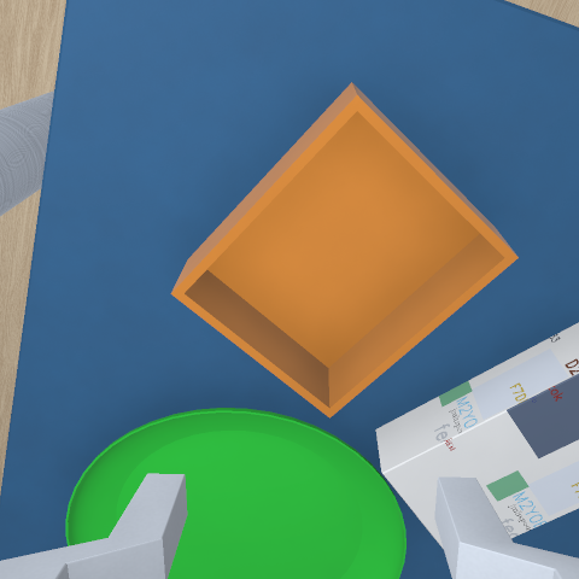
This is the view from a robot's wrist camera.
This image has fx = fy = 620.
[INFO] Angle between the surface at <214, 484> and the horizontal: 0 degrees
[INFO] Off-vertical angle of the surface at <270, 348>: 0 degrees
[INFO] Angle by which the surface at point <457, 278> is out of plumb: 0 degrees
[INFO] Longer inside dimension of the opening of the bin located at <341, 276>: 13.9 cm
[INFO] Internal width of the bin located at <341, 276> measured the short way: 11.5 cm
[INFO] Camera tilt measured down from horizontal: 65 degrees
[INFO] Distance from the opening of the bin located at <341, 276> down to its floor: 4.6 cm
